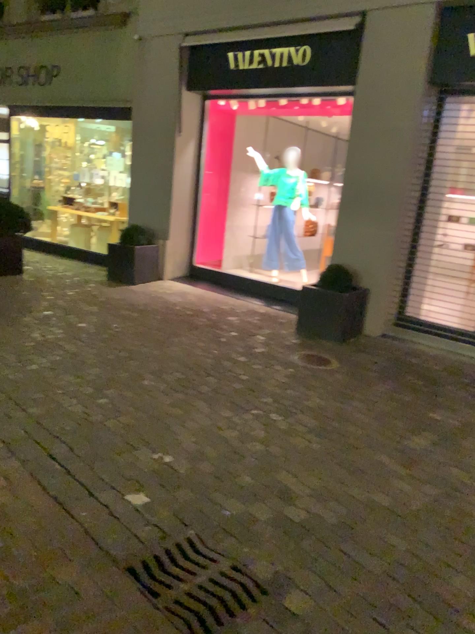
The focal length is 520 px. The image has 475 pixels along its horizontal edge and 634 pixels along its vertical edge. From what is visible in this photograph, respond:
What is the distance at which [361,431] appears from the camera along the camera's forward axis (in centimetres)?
323

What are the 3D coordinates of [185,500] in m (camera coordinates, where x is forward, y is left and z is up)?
(2.40, 0.23, -0.87)

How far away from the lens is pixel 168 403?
3.35m

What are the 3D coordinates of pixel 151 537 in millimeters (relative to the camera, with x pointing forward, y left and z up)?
(2139, 350, -928)

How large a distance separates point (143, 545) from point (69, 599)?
0.38m

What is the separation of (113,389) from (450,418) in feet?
7.47

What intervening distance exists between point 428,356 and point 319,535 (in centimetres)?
307

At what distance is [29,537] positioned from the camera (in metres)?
2.04

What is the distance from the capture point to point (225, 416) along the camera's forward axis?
128 inches

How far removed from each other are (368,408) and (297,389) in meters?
0.53

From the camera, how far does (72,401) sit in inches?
129

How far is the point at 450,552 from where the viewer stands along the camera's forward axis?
221 cm

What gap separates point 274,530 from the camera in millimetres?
2256

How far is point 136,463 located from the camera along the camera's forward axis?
2.65 metres

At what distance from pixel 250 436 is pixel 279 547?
92 cm

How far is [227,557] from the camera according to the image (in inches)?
81.7

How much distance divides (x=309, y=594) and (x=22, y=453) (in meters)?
1.55

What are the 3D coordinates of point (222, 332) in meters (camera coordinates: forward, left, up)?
(4.98, 0.13, -0.21)
